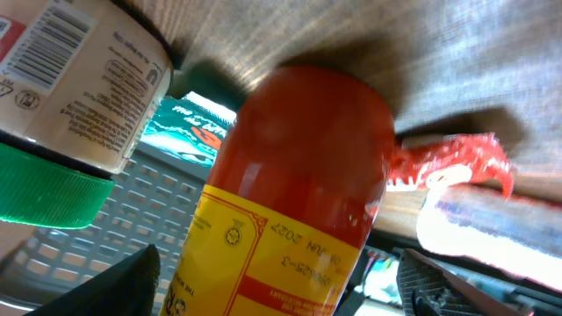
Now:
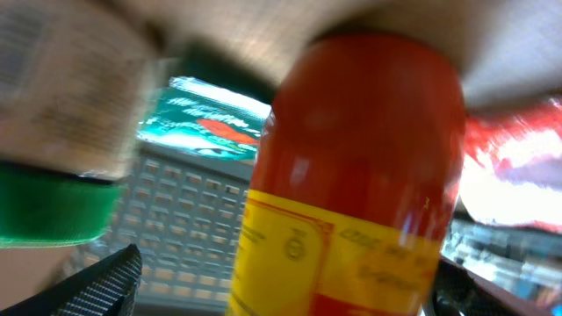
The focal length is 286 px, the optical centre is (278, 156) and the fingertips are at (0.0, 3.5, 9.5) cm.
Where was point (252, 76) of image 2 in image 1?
[240, 95]
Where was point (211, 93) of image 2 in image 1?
[209, 107]
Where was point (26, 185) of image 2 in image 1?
[43, 169]
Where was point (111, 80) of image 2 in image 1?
[136, 85]
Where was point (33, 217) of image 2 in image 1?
[41, 199]
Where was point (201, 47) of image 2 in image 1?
[206, 68]
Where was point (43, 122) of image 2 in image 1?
[71, 114]
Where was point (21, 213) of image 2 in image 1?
[33, 194]
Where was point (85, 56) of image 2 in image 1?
[118, 61]
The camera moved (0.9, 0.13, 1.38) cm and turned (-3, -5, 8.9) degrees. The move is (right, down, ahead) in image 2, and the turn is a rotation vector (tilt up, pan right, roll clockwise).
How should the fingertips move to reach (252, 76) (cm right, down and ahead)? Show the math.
Same point in image 1: (240, 95)
Lens distortion: small
With the camera's turn undone = (240, 95) rotated by (3, 5, -8.9) degrees = (255, 85)
Disparity in y = 85 - 76 = 9 px, too small to triangulate
Estimated depth ≈ 13.0 cm
Right of the camera = (x - centre x) * depth / focal length = (252 - 278) * 13.0 / 286 = -1.2 cm
Down from the camera = (y - centre y) * depth / focal length = (76 - 156) * 13.0 / 286 = -3.6 cm
Offset = (right, down, depth) - fingertips = (-1.2, -3.6, 13.0) - (0.0, 3.5, 9.5) = (-1.2, -7.1, 3.5) cm
Between the fingers? no
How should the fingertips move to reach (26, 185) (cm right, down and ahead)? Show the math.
Same point in image 1: (43, 169)
Lens distortion: small
With the camera's turn undone = (43, 169) rotated by (3, 5, -8.9) degrees = (86, 186)
Disparity in x = 86 - 26 = 60 px
Pixels from centre = 86 - 278 = -192 px
Depth = (focal length * move right - pixels from centre * move ahead) / disparity = (286 * 0.9 - (-192) * 1.38) / 60 = (257.4 - (-264.96)) / 60 = 522.36 / 60 = 8.7 cm
Right of the camera = (x - centre x) * depth / focal length = (26 - 278) * 8.7 / 286 = -7.7 cm
Down from the camera = (y - centre y) * depth / focal length = (185 - 156) * 8.7 / 286 = 0.9 cm
Offset = (right, down, depth) - fingertips = (-7.7, 0.9, 8.7) - (0.0, 3.5, 9.5) = (-7.7, -2.6, -0.8) cm
Between the fingers? no
